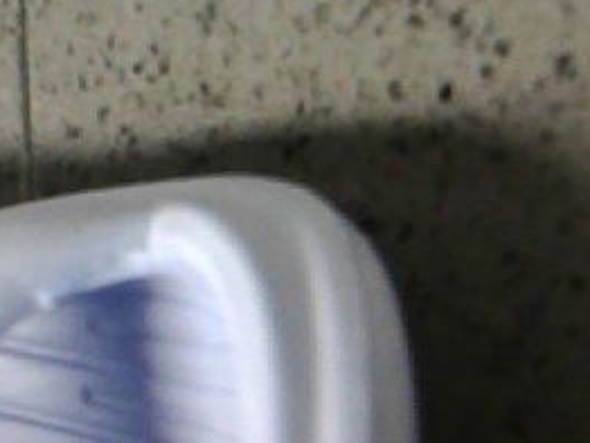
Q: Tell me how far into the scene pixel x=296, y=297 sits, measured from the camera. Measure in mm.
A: 97 millimetres
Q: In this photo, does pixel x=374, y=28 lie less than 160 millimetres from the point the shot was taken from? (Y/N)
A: Y
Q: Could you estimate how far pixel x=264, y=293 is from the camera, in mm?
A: 97 millimetres
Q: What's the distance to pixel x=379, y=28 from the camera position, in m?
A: 0.129 metres
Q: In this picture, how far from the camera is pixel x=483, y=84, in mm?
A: 121 millimetres
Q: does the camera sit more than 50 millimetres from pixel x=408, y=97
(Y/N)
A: Y
